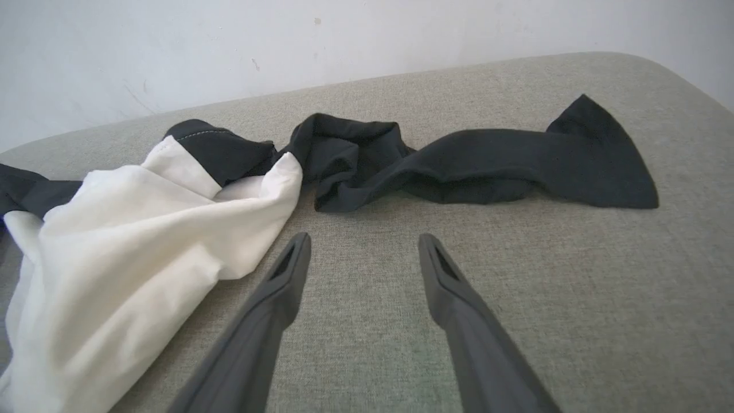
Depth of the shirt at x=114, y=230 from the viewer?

~15.3cm.

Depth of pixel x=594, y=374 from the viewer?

~12.8cm.

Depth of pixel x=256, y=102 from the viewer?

~36.1cm.

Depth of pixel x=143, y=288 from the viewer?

~15.4cm.

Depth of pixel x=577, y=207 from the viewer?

~18.3cm.

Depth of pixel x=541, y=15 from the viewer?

~39.3cm.

